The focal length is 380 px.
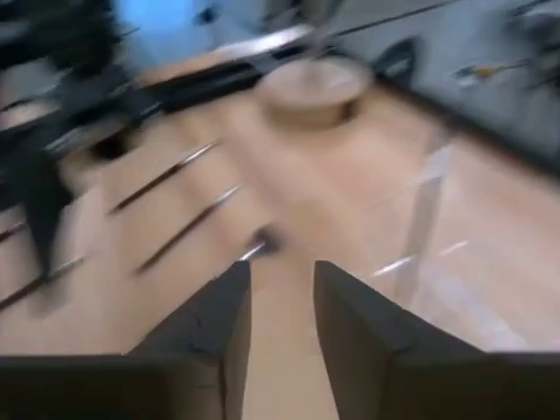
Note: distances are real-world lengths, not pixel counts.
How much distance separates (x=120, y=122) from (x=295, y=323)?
7.36 inches

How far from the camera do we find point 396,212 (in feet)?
1.21

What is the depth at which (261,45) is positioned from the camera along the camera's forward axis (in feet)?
2.15

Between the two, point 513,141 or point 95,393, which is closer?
point 95,393

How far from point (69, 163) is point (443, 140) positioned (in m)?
0.40

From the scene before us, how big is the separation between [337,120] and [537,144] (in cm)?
20.8

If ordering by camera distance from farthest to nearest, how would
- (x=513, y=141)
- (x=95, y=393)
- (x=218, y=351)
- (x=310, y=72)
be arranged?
(x=310, y=72) > (x=513, y=141) > (x=218, y=351) > (x=95, y=393)

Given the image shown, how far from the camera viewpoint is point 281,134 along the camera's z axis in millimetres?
478

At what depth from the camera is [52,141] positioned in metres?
0.18

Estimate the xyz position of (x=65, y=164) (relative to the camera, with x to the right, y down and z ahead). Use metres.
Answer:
(-0.114, -0.024, 0.193)

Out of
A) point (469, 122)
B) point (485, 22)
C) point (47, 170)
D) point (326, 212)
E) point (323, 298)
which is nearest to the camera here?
point (323, 298)

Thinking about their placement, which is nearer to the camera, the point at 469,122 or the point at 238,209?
the point at 238,209

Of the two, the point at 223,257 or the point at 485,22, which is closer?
the point at 223,257

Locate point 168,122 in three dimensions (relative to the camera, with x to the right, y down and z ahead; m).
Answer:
(-0.154, -0.120, 0.514)

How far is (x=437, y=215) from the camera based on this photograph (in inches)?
14.33

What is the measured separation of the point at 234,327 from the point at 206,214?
0.32 meters

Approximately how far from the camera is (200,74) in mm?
579

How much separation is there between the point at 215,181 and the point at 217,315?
356 mm

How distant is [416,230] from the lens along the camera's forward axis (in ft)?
1.15

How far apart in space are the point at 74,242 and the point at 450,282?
0.34 metres

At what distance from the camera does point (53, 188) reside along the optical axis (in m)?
0.19

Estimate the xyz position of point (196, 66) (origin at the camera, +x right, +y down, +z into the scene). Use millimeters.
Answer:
(-135, -232, 607)

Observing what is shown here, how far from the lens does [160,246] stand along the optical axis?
0.35 metres
